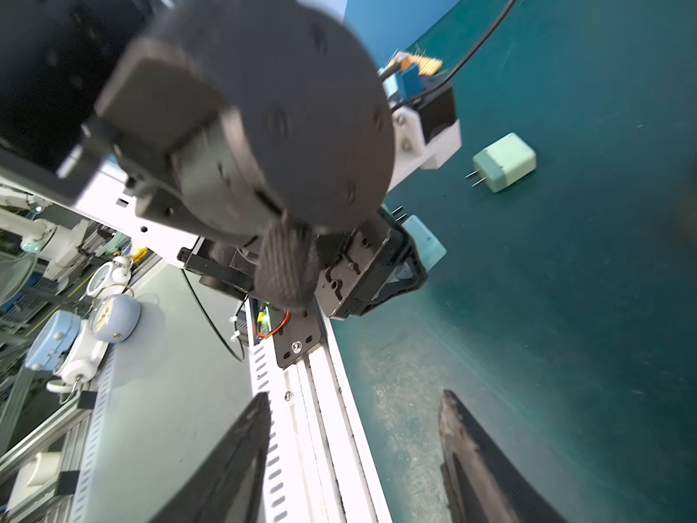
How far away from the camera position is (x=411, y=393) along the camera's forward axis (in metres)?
0.279

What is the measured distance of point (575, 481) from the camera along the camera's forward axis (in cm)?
20.4

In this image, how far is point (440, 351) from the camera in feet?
0.922

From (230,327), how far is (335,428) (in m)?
0.233

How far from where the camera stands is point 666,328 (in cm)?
21.0

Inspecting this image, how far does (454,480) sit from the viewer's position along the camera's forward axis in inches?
3.43

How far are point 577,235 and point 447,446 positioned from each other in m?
0.254

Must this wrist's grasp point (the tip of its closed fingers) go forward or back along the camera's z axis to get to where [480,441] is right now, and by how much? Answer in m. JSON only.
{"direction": "back", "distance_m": 0.017}

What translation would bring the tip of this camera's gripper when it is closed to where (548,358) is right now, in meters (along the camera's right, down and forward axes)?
(0.155, 0.024, 0.141)

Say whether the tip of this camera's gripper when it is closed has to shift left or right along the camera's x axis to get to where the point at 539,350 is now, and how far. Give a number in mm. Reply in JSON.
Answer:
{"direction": "right", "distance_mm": 151}

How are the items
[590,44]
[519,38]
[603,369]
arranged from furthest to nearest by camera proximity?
1. [519,38]
2. [590,44]
3. [603,369]

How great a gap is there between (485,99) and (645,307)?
11.12 inches

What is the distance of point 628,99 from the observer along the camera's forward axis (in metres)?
0.285

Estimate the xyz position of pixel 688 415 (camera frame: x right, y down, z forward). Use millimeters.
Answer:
(214, 91, 190)

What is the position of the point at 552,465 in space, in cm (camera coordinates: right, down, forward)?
(14.4, 13.3, 21.3)

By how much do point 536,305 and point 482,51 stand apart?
14.33 inches

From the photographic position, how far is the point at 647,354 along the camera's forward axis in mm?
210

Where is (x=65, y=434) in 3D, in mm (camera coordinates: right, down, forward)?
(-535, 305, 565)

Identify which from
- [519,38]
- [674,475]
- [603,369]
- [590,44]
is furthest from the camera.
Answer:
[519,38]

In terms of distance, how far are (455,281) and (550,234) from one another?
94mm

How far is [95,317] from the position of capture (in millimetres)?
580

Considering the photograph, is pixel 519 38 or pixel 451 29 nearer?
pixel 519 38

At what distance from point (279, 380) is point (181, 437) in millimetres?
176

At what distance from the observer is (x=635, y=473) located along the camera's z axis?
192 mm

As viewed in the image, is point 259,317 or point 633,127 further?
point 259,317

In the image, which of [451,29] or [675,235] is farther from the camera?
[451,29]

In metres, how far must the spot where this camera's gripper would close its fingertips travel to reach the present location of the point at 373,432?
0.214
